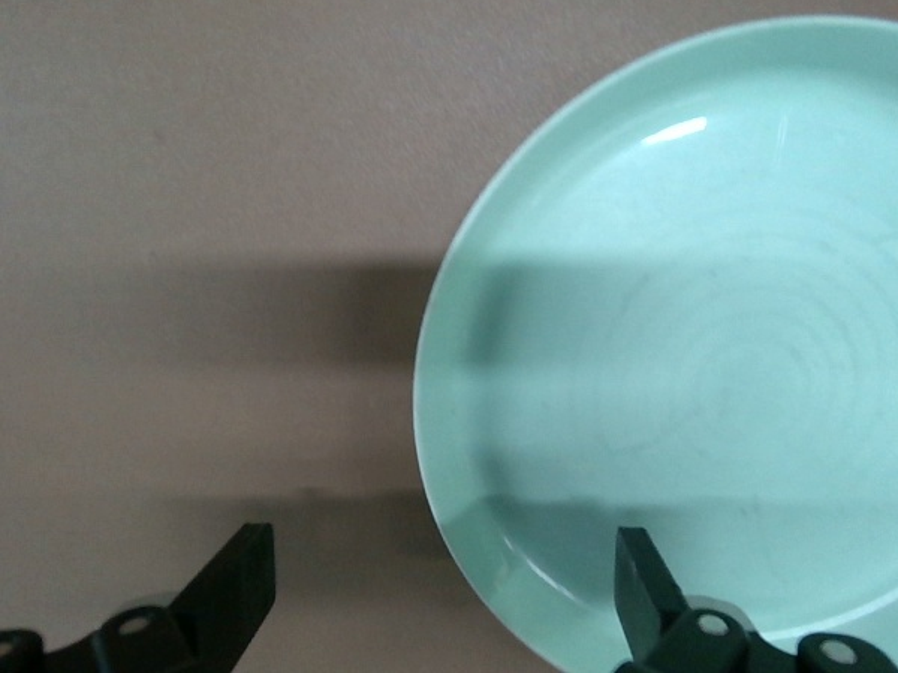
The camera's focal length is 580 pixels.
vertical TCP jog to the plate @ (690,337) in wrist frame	up 58 millimeters
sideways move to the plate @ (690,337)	right 66 millimeters
